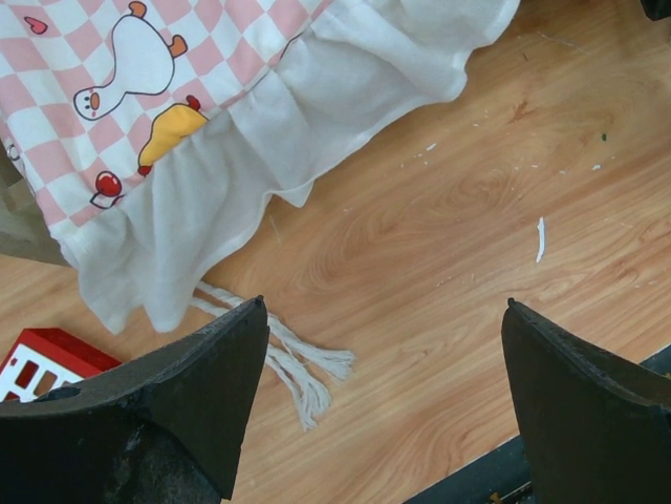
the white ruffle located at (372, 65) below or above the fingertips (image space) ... above
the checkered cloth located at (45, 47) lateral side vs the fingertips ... left
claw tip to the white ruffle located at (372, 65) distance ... 14.9 centimetres
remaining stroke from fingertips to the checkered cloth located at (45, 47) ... 13.5 centimetres
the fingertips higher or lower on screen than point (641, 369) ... higher
